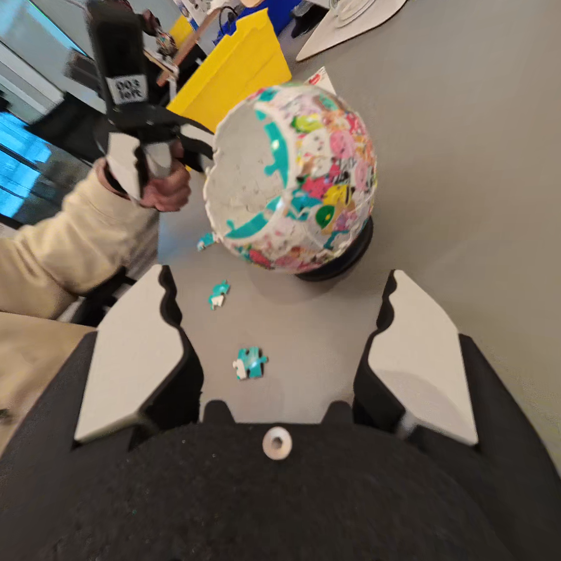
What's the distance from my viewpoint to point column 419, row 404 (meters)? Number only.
0.060
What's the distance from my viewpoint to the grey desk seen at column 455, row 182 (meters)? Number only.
0.182
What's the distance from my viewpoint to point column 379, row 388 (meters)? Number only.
0.065
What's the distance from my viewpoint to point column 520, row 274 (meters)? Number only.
0.135
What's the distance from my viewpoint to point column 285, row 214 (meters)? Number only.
0.130
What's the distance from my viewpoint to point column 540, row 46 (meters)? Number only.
0.191
